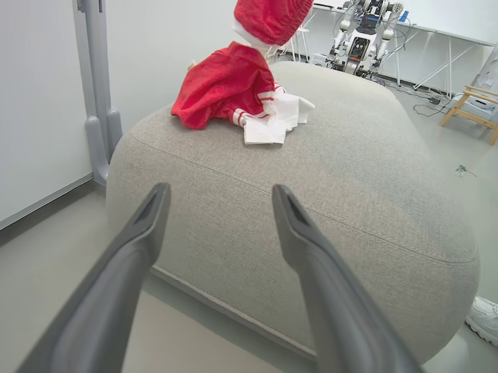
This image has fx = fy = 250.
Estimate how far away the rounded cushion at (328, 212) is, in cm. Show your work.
Actual size ≈ 50.2 cm
Edge pixels: (143, 118), (477, 289)
Size in the image = √((477 − 143)² + (289 − 118)²) = 375 px
Depth = focal length × actual size / size in the image = 250 × 50.2 / 375 = 33.5 cm
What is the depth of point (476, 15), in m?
2.313
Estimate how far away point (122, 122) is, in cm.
73.4
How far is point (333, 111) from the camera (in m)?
0.510
